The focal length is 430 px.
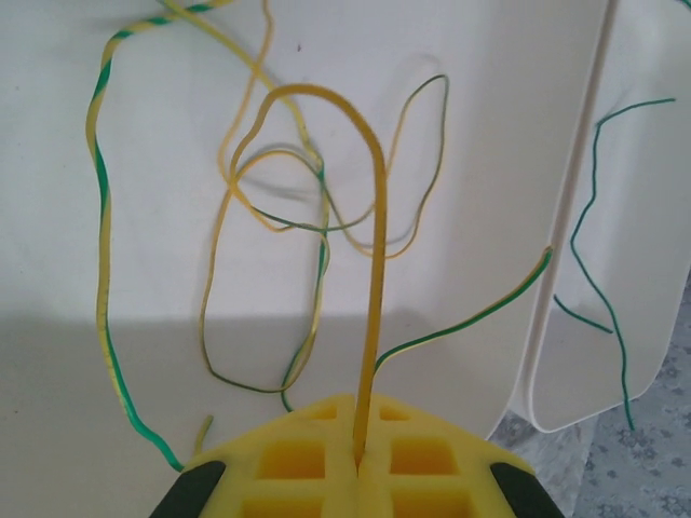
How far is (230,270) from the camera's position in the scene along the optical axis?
0.202 m

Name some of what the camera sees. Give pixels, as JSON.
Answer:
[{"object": "yellow cable", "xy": [378, 270]}, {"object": "green cable", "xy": [594, 286]}]

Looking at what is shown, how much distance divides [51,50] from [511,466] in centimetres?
18.3

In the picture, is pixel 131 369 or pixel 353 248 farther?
pixel 353 248

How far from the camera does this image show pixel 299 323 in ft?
0.763

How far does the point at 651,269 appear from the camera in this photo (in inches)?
16.24

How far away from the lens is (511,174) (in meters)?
0.248

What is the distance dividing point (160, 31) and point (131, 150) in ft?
0.156

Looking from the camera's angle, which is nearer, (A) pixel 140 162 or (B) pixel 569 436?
(A) pixel 140 162

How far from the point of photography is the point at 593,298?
1.466ft

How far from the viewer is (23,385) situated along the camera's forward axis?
0.159m

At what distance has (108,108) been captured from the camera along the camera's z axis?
0.521 ft

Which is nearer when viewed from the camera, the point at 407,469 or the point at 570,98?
the point at 407,469

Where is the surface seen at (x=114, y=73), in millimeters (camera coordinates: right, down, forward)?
(-89, -70, 158)

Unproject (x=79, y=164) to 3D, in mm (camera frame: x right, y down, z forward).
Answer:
(-102, -36, 157)

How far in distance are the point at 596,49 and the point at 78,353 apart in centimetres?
28.5

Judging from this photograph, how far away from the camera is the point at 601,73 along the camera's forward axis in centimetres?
22.4

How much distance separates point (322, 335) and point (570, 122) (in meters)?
0.178
